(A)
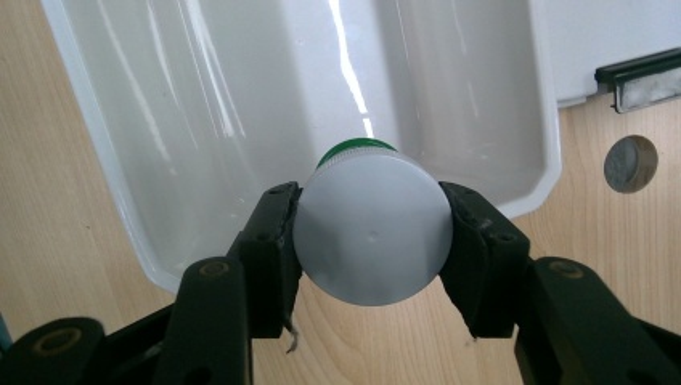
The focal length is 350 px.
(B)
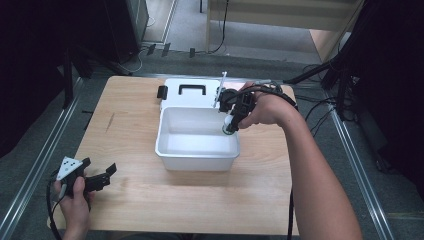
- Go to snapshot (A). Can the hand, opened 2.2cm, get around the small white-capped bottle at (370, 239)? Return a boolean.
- False
